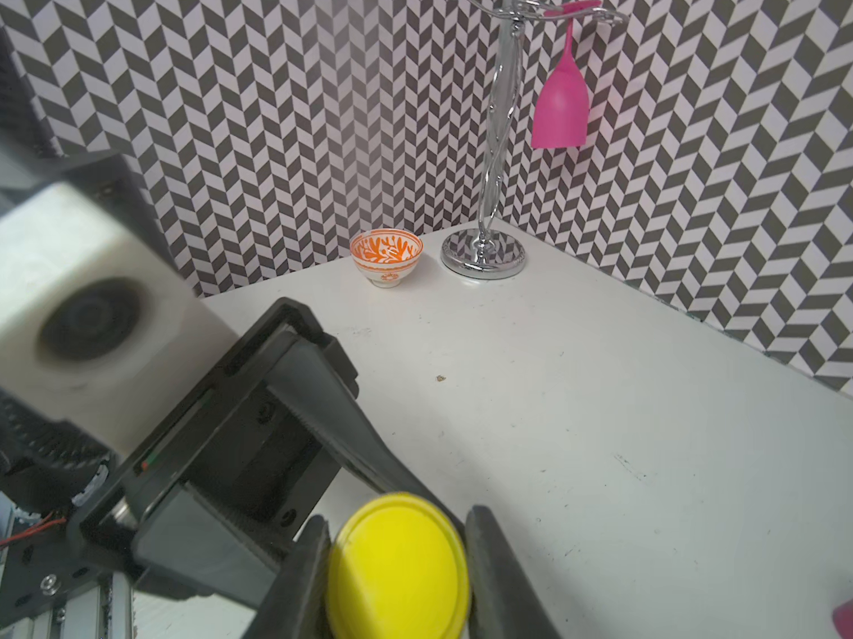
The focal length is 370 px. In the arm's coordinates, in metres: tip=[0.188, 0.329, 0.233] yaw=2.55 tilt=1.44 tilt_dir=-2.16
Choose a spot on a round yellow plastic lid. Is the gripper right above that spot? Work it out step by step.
Round yellow plastic lid: pixel (395, 566)
Where the gripper would land: (381, 531)
Gap right in the picture: about 0.003 m
Gap up in the picture: about -0.010 m
Picture right, in the arm's axes = (cos(yaw), sin(yaw)) = (cos(2.55), sin(2.55)) = (-0.830, 0.558)
Picture up, in the arm's axes = (-sin(yaw), cos(yaw)) = (-0.558, -0.830)
Move = gap right * picture right + gap up * picture up = 0.003 * (-0.830, 0.558) + (-0.010) * (-0.558, -0.830) = (0.003, 0.010) m
Target = tip + move = (0.188, 0.329) + (0.003, 0.010) = (0.191, 0.339) m
Distance to move = sqrt(0.003^2 + 0.010^2) = 0.010 m
Lined up (within 0.02 m)? 0.010 < 0.02, so yes
